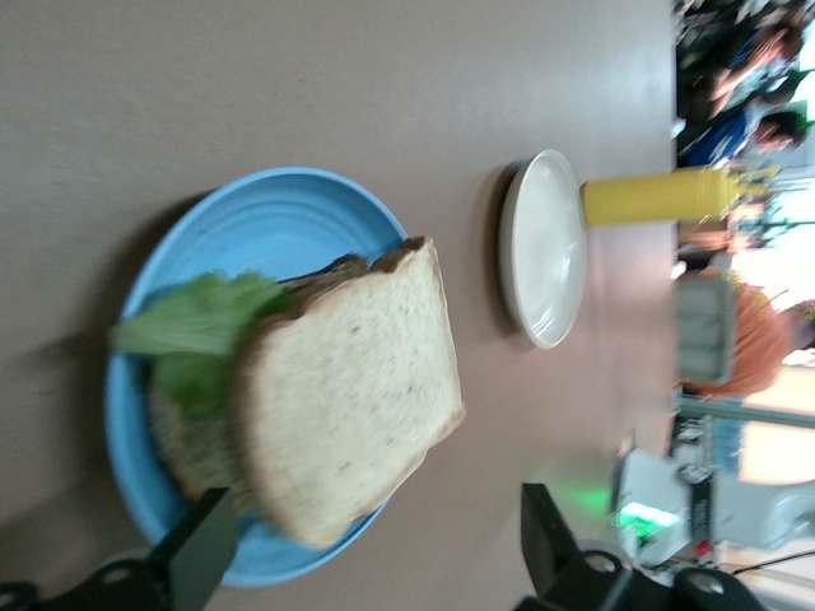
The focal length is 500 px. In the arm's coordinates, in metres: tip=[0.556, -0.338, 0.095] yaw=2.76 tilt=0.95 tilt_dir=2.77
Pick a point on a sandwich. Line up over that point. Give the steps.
Sandwich: pixel (303, 393)
Where the gripper would land: (293, 469)
Gap right in the image ~ 0.006 m
Gap up in the image ~ 0.028 m
Image right, in the arm's axes = (cos(yaw), sin(yaw)) = (cos(2.76), sin(2.76)) = (-0.928, 0.372)
Image up, in the arm's axes = (-sin(yaw), cos(yaw)) = (-0.372, -0.928)
Move = gap right * image right + gap up * image up = 0.006 * (-0.928, 0.372) + 0.028 * (-0.372, -0.928) = (-0.016, -0.024) m
New position = tip + move = (0.556, -0.338) + (-0.016, -0.024) = (0.540, -0.362) m
Length of the move = sqrt((-0.016)**2 + (-0.024)**2) = 0.029 m
Lined up before the move (within 0.02 m)? 0.029 >= 0.02, so no
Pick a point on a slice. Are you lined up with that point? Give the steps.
Slice: pixel (347, 388)
Where the gripper would land: (293, 469)
Gap right in the image ~ 0.029 m
Gap up in the image ~ 0.026 m
Image right, in the arm's axes = (cos(yaw), sin(yaw)) = (cos(2.76), sin(2.76)) = (-0.928, 0.372)
Image up, in the arm's axes = (-sin(yaw), cos(yaw)) = (-0.372, -0.928)
Move = gap right * image right + gap up * image up = 0.029 * (-0.928, 0.372) + 0.026 * (-0.372, -0.928) = (-0.037, -0.013) m
New position = tip + move = (0.556, -0.338) + (-0.037, -0.013) = (0.519, -0.351) m
Length of the move = sqrt((-0.037)**2 + (-0.013)**2) = 0.039 m
Lined up (within 0.02 m)? 0.039 >= 0.02, so no
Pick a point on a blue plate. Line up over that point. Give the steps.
Blue plate: pixel (282, 222)
Where the gripper would land: (293, 469)
Gap right in the image ~ 0.041 m (measured in the arm's xy plane; from this camera angle, the point appears left of the landing spot)
Gap up in the image ~ 0.101 m
Image right, in the arm's axes = (cos(yaw), sin(yaw)) = (cos(2.76), sin(2.76)) = (-0.928, 0.372)
Image up, in the arm's axes = (-sin(yaw), cos(yaw)) = (-0.372, -0.928)
Move = gap right * image right + gap up * image up = 0.041 * (-0.928, 0.372) + 0.101 * (-0.372, -0.928) = (-0.076, -0.078) m
New position = tip + move = (0.556, -0.338) + (-0.076, -0.078) = (0.480, -0.416) m
Length of the move = sqrt((-0.076)**2 + (-0.078)**2) = 0.109 m
Lined up before the move (within 0.02 m)? 0.109 >= 0.02, so no
